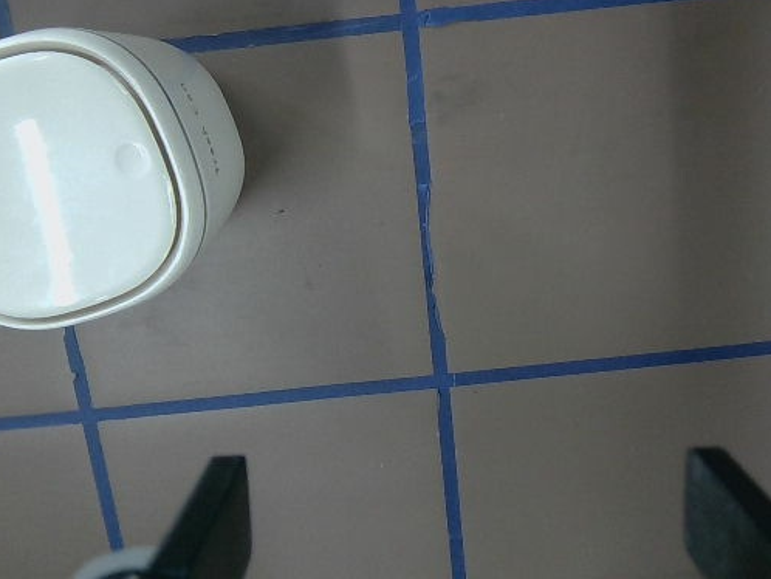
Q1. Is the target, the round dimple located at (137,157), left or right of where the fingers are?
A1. Left.

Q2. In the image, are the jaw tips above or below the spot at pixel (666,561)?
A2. Above.

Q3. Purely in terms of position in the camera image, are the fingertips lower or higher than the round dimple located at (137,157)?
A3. Lower.

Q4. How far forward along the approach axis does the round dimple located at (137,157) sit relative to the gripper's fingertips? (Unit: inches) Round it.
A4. Around 6 inches.

